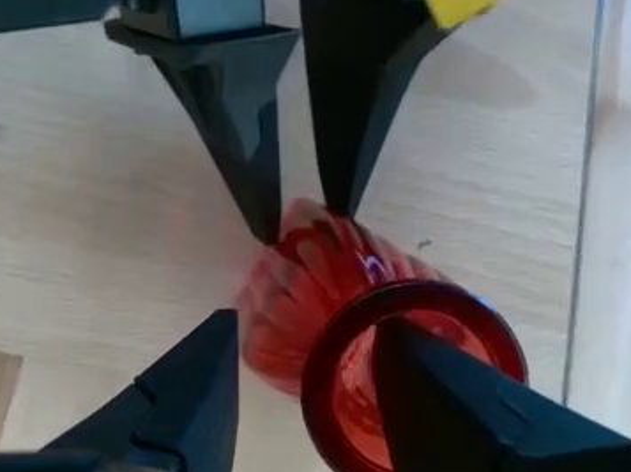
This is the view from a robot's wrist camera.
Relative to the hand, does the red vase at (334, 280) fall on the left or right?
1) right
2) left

1

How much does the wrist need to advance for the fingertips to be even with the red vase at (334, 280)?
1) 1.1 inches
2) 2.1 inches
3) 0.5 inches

2

